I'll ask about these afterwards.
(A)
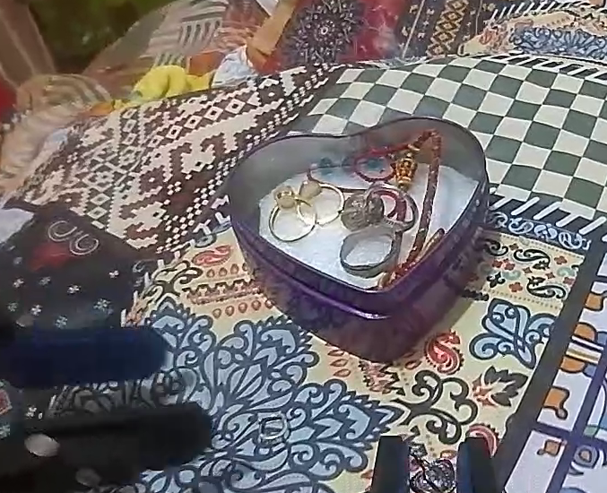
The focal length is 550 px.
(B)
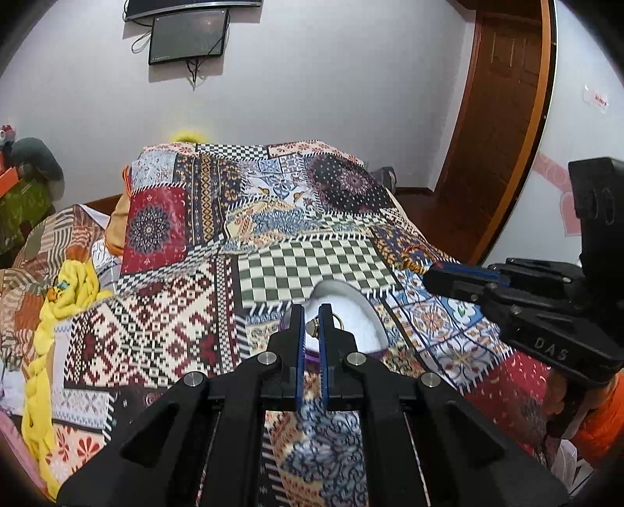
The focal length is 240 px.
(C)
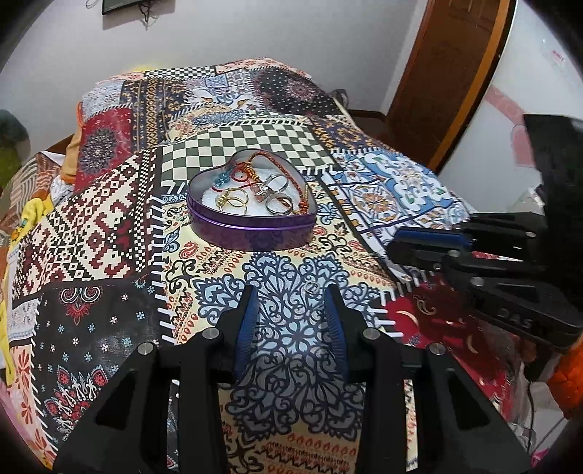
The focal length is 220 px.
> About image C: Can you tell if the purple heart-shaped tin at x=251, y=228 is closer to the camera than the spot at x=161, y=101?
yes
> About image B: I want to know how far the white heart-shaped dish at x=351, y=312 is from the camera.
Somewhere near 236 millimeters.
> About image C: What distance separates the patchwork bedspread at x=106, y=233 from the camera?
Maybe 154 millimeters.
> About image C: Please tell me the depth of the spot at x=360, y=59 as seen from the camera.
It's about 1309 millimeters away.
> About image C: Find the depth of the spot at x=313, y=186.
233 millimeters from the camera.
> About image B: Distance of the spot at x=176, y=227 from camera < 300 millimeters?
no
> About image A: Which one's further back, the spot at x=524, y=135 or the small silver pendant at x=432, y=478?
Probably the spot at x=524, y=135.
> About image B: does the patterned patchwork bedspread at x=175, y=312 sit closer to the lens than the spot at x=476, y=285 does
no
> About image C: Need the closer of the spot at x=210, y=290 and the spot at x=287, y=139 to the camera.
The spot at x=210, y=290 sits closer.
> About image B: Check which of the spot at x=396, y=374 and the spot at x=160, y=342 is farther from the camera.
The spot at x=160, y=342 is the more distant one.
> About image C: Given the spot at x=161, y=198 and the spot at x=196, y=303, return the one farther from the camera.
Looks like the spot at x=161, y=198.
